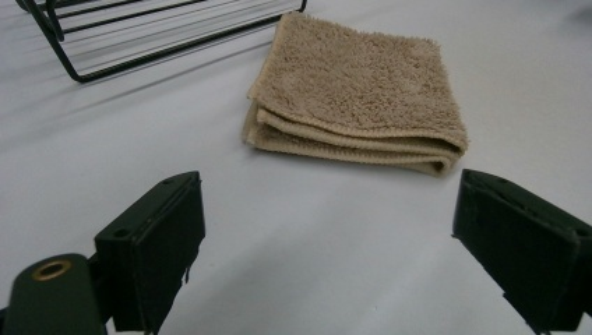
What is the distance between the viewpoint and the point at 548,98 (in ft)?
0.794

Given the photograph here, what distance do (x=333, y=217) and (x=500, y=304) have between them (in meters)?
0.084

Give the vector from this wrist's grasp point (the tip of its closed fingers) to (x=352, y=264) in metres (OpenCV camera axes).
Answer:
(0.016, 0.037, 0.025)

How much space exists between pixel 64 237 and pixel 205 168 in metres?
0.069

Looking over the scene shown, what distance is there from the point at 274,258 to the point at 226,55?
16.4 cm

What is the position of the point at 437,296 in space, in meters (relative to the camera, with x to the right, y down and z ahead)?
(0.063, 0.057, 0.134)

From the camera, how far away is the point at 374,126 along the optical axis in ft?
0.566

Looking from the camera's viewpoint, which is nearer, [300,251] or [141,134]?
[300,251]

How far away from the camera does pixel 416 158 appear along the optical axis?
0.170 metres

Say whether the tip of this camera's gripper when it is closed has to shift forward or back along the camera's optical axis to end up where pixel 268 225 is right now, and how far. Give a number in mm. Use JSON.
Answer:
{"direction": "forward", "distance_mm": 33}

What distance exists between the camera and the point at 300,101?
0.182m

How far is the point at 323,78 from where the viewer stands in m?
0.196

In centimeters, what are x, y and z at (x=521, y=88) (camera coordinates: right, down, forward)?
(18.5, -6.5, 24.8)

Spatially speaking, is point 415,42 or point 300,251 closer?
point 300,251

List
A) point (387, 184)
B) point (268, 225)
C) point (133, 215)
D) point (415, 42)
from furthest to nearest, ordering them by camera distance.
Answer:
1. point (415, 42)
2. point (387, 184)
3. point (268, 225)
4. point (133, 215)

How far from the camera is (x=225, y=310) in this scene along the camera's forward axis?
0.398 feet

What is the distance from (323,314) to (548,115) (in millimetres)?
231

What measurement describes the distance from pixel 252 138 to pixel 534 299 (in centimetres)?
13.6

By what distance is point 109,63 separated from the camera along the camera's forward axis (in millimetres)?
210

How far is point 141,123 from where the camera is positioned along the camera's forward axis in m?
0.178

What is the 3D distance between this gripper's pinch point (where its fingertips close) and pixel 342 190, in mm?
53

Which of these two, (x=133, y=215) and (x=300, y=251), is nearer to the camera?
(x=133, y=215)

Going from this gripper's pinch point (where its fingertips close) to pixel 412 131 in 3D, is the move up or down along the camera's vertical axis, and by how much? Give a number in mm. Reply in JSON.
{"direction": "up", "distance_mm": 27}

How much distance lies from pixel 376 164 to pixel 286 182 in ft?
0.181

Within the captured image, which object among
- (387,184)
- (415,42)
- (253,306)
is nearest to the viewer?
(253,306)

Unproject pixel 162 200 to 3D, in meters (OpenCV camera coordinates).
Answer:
(-0.032, 0.008, 0.073)

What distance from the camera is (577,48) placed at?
1.000ft
